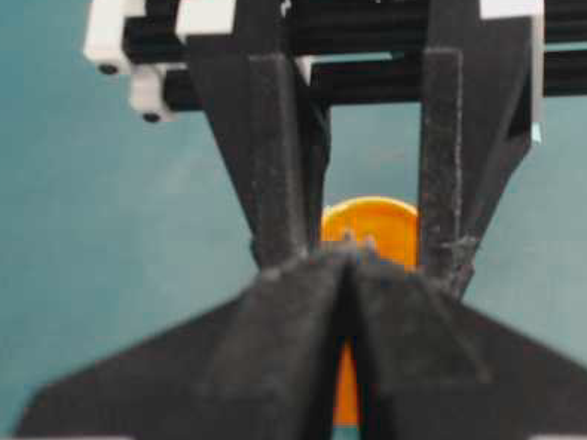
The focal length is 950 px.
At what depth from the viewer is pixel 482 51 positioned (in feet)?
0.63

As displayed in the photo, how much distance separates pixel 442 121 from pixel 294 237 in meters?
0.04

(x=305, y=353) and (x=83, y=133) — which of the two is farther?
(x=83, y=133)

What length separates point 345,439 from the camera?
399 mm

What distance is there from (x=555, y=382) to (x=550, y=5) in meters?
0.16

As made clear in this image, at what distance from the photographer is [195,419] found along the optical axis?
0.203 ft

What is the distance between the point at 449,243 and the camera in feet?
0.57

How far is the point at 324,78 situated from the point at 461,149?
64mm

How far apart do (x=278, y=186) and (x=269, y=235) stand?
11mm

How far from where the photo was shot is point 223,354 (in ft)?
0.24

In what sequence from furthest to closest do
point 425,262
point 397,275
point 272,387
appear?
point 425,262, point 397,275, point 272,387

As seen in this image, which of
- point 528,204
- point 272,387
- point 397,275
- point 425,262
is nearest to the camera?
point 272,387

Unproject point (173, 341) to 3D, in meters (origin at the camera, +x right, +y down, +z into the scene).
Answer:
(-0.010, 0.010, 0.078)

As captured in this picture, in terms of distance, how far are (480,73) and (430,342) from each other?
0.12 meters

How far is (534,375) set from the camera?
6.7 cm

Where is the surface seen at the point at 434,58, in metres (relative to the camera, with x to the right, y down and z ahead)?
(0.028, -0.033, 0.190)

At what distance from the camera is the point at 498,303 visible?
0.46 meters

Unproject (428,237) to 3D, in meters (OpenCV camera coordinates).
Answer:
(0.025, 0.003, 0.175)

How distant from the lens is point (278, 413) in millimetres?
64

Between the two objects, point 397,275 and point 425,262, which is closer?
point 397,275

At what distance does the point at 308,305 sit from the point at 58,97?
55.8 cm

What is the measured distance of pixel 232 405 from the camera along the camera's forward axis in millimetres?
64

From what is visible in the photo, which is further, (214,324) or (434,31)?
(434,31)
